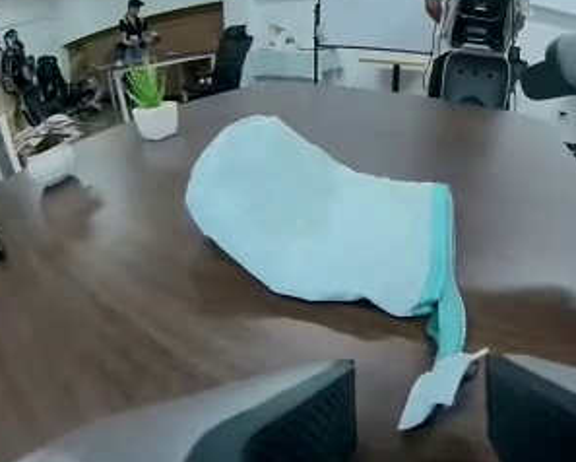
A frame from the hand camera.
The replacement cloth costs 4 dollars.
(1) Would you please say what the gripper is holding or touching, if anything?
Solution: The gripper does not appear to be holding anything.
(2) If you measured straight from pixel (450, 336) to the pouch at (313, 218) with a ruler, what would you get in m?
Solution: I get 0.111m.
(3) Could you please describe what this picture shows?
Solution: A pale blue fabric item with a teal edge lies on a dark wooden table, with potted plants, chairs, a person and other equipment in the room behind it.
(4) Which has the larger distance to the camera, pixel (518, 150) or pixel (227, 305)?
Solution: That would be pixel (518, 150).
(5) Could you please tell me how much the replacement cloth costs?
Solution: The replacement cloth costs 4 dollars.
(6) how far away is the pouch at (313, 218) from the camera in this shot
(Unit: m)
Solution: 0.192m.
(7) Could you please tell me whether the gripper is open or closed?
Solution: It is open.
